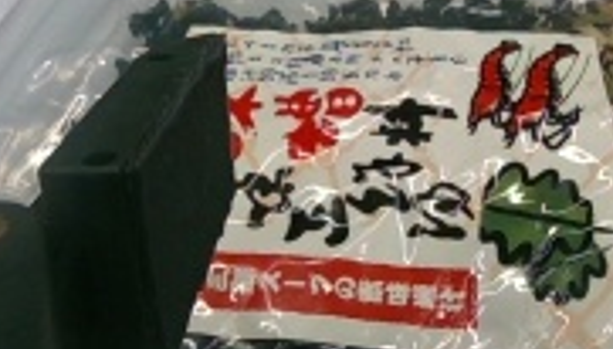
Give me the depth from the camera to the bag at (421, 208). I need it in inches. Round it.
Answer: 7 inches
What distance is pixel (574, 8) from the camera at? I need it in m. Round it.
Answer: 0.22 metres
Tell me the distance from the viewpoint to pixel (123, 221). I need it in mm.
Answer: 79 millimetres
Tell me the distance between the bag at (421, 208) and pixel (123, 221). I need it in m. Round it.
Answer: 0.10 metres
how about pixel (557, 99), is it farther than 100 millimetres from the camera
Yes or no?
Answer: yes
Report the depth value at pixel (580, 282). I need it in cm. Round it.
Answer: 15 centimetres
